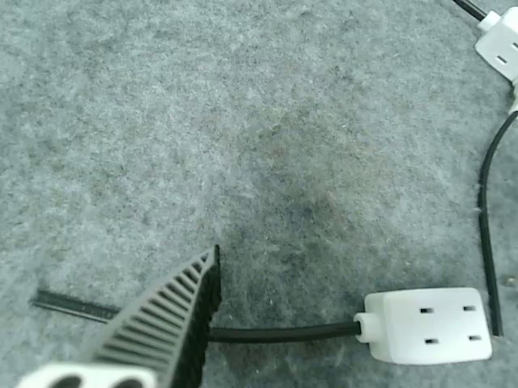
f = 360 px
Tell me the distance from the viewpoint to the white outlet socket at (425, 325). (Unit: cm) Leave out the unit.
14.9

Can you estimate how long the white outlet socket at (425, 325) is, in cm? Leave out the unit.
5.6

